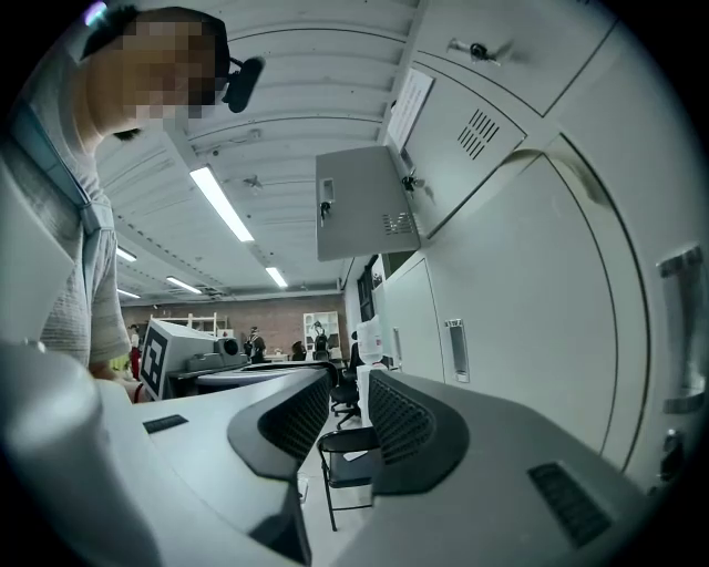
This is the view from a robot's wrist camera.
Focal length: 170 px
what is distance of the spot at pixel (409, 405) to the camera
0.07 m
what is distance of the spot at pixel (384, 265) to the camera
0.65 m
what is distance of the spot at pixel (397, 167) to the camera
0.44 m
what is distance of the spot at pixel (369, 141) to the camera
1.35 m
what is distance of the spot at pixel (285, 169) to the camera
1.54 m
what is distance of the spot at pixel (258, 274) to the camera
3.97 m
